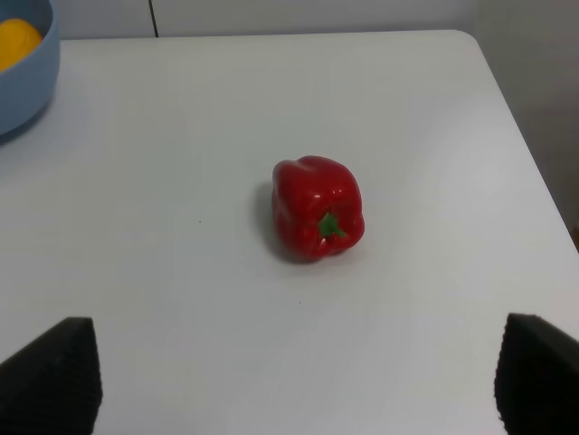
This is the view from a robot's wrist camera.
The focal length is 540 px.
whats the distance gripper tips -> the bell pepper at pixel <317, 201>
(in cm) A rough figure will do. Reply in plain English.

approx 30 centimetres

